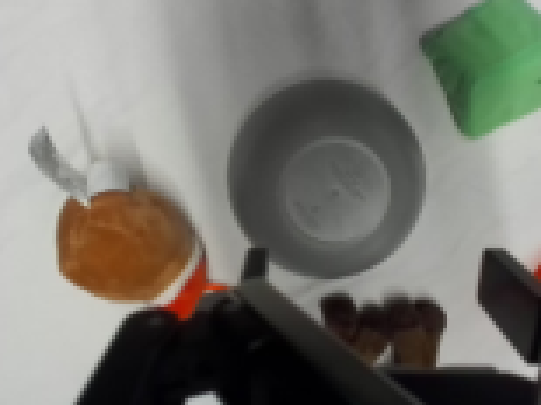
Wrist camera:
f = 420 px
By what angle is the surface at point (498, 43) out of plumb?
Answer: about 63°
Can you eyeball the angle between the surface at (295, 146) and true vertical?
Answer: about 63°
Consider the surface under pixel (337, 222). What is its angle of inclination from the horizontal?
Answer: about 7°
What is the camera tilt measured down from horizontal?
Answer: about 80°
